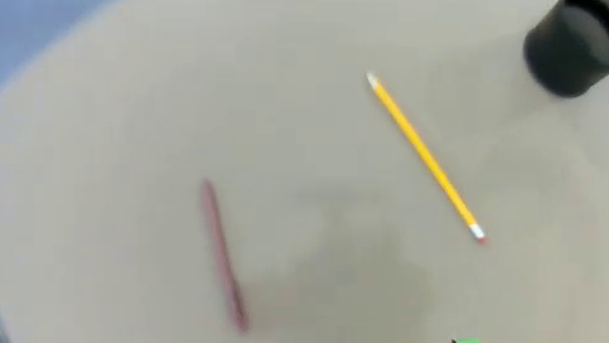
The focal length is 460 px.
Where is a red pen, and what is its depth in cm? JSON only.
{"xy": [222, 252], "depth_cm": 40.7}
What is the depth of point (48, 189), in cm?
42.5
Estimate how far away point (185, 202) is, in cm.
41.4
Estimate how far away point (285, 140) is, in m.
0.410
